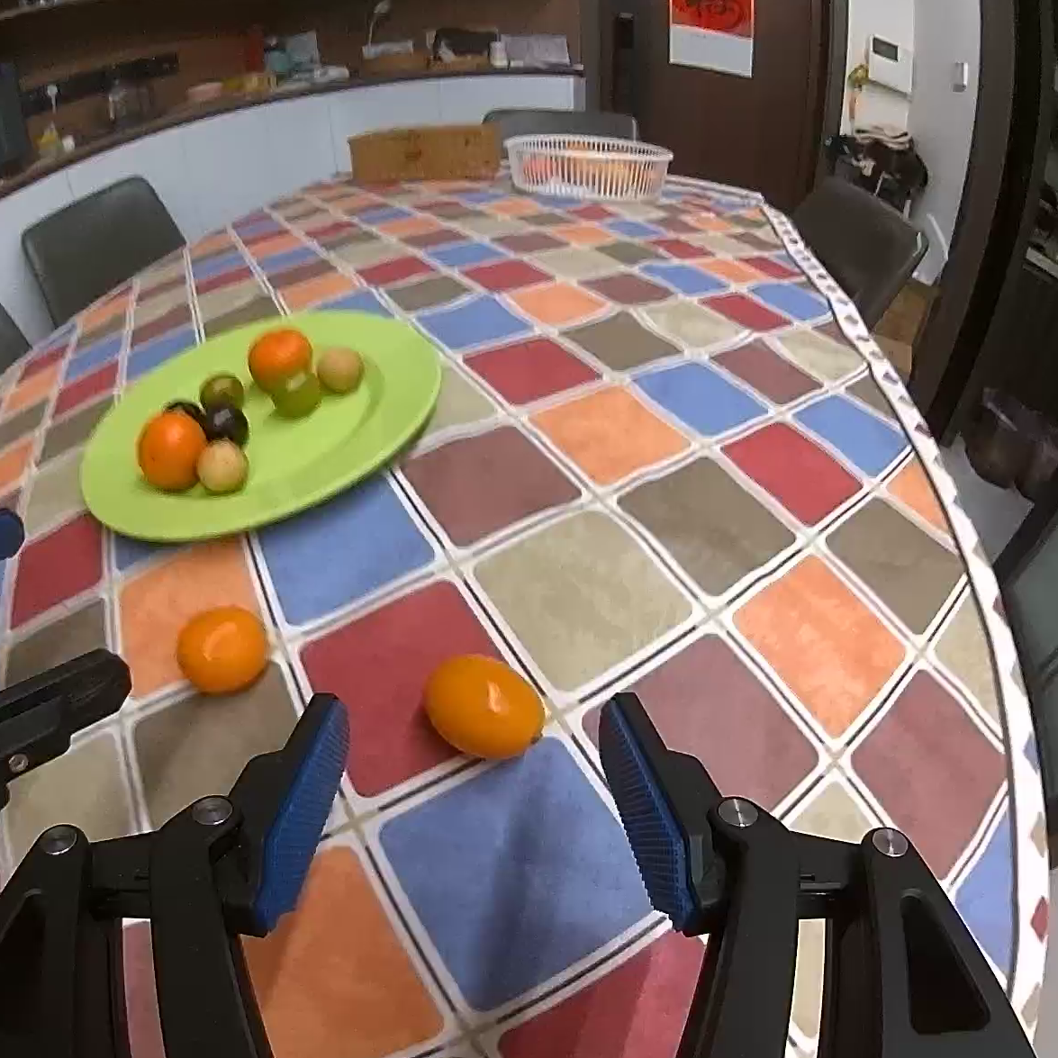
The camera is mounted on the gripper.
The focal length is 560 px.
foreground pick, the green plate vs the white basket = The green plate.
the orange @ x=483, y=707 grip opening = 3.6cm.
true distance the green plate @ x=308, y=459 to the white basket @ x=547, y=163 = 67.2cm.
